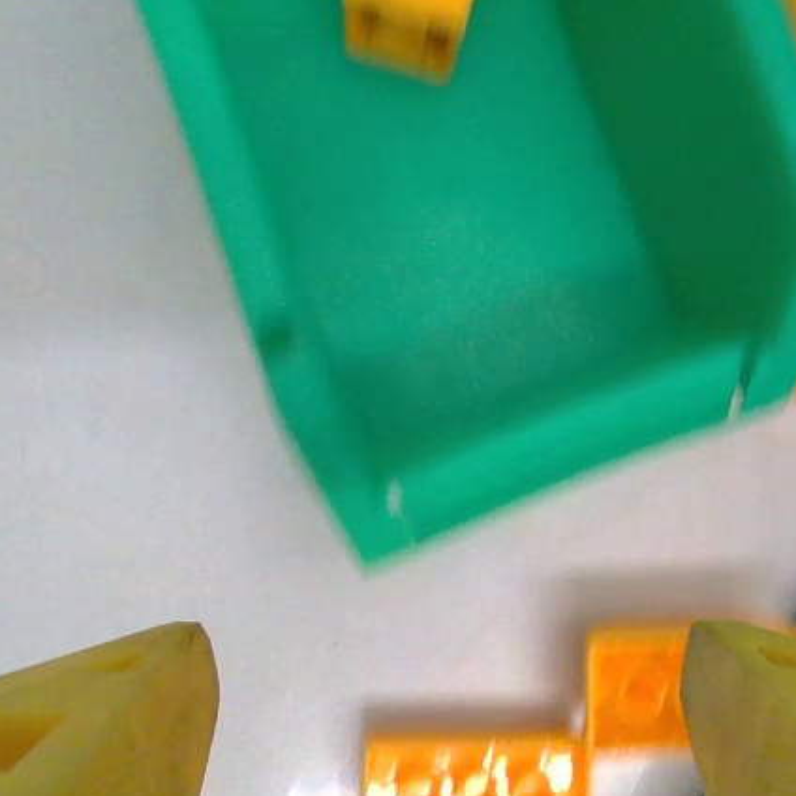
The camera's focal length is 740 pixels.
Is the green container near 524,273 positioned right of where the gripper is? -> Yes.
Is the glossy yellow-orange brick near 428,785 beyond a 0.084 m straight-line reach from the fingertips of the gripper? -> Yes.
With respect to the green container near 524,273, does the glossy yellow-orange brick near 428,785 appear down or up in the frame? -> down
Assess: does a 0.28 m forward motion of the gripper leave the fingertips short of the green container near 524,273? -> No.
